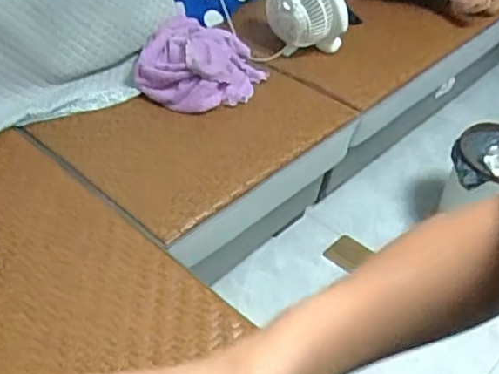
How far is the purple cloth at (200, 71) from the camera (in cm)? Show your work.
Edges: (133, 73), (267, 74)
Physical span ≈ 36.3 cm
Apparent span = √((267 - 133)² + (74 - 73)²) = 134 px
Focal length ≈ 560 px
Depth = focal length · physical span / apparent span = 560 · 36.3 / 134 = 151.7 cm
